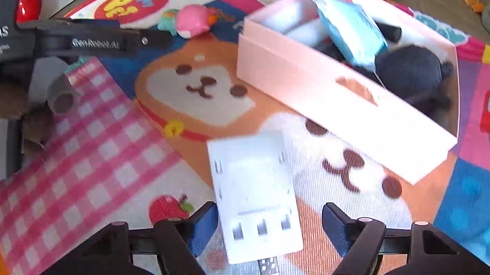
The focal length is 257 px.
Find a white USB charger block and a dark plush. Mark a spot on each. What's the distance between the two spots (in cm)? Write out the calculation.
White USB charger block: pixel (256, 201), depth ~ 13.3 cm
Dark plush: pixel (412, 69), depth ~ 20.7 cm
Offset across the image ~ 17.5 cm
Depth offset = 20.7 - 13.3 = 7.4 cm
Total distance = sqrt(offset across the image**2 + depth offset**2) = sqrt(17.5**2 + 7.4**2) = 19.0 cm
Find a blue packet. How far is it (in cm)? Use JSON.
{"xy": [351, 28], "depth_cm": 21.2}
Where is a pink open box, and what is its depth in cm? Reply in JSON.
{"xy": [334, 93], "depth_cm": 19.5}
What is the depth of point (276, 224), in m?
0.129
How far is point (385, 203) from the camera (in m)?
0.196
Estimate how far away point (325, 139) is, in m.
0.222
